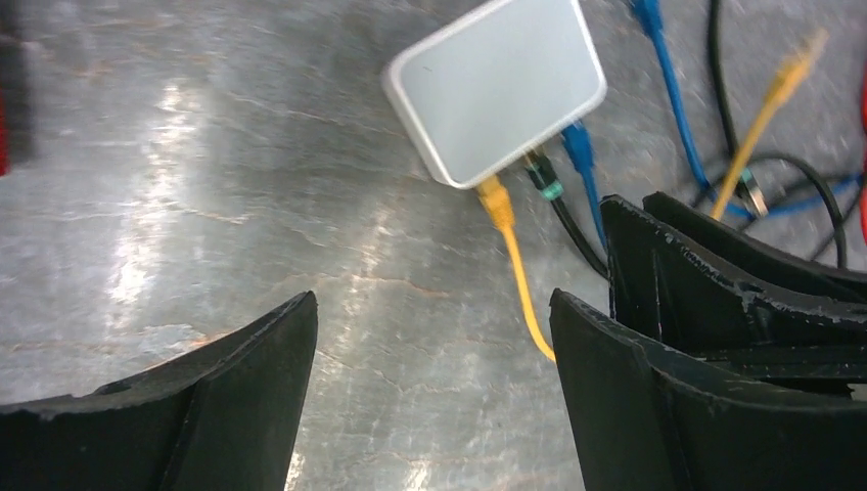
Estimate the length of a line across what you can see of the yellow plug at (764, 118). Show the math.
Real size ≈ 14.0 cm
Edge pixels: (719, 193), (819, 29)
Apparent size = √((819 - 719)² + (193 - 29)²) = 192 px
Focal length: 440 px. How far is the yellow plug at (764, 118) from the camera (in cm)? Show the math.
Depth = focal length × real size / apparent size = 440 × 14.0 / 192 = 32.1 cm
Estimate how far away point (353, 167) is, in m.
0.225
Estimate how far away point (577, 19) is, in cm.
22.1
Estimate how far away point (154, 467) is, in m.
0.062
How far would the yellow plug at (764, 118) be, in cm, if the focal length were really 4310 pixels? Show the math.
Depth = focal length × real size / apparent size = 4310 × 14.0 / 192 = 314.3 cm
